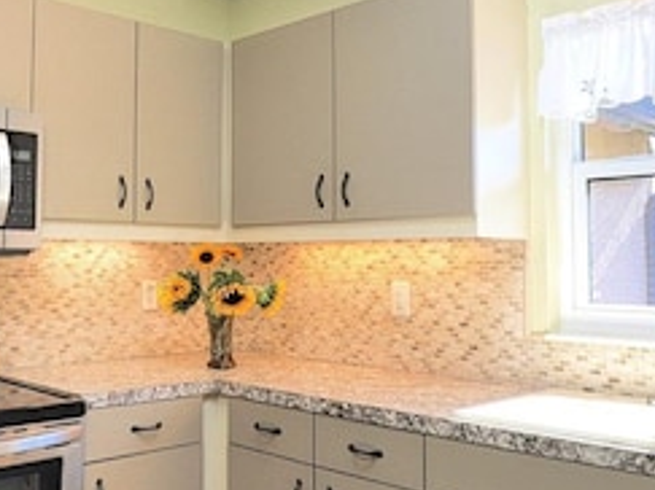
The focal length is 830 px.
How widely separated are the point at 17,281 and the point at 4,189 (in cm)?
53

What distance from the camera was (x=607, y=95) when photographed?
2486 millimetres

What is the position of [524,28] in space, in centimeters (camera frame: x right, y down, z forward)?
(59, -67, 265)

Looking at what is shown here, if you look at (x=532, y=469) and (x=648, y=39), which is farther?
(x=648, y=39)

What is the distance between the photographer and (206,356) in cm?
325

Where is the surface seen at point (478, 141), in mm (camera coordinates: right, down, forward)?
(413, -298, 2444)

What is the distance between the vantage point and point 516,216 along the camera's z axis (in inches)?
103

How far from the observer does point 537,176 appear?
265 cm

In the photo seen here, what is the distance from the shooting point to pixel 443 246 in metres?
2.85

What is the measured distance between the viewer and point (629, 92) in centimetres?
245

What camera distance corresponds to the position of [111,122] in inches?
108

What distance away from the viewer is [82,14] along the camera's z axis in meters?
2.65

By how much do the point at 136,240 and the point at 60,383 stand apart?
666 millimetres

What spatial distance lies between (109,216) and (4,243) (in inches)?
18.2

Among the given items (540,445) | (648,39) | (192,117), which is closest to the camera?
(540,445)

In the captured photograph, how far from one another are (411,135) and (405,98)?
0.12m

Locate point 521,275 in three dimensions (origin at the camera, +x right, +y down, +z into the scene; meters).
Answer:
(0.57, 0.09, 2.66)

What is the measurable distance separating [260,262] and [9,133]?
52.3 inches

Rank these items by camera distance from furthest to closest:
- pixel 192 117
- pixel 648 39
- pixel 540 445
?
pixel 192 117 > pixel 648 39 > pixel 540 445

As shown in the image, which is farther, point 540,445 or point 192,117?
point 192,117

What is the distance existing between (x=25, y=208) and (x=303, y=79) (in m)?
1.05

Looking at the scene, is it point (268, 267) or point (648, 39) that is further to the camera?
point (268, 267)

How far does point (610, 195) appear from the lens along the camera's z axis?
8.57ft
